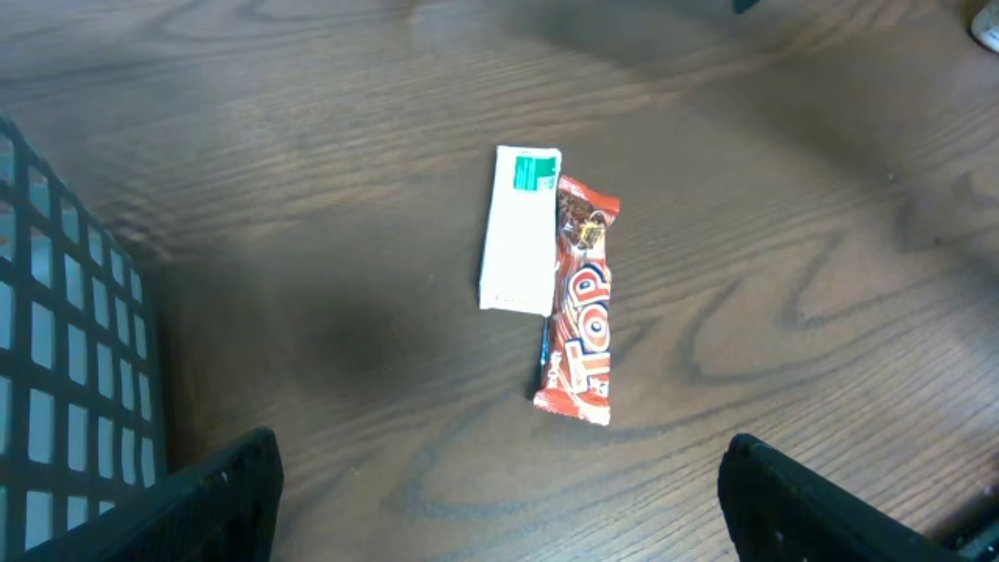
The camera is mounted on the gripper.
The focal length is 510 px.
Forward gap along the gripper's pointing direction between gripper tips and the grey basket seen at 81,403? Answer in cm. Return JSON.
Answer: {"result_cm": 9.3}
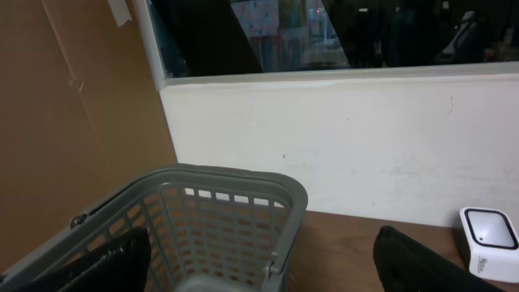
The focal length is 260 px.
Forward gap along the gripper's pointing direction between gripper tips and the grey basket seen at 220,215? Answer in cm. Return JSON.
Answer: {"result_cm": 27.7}
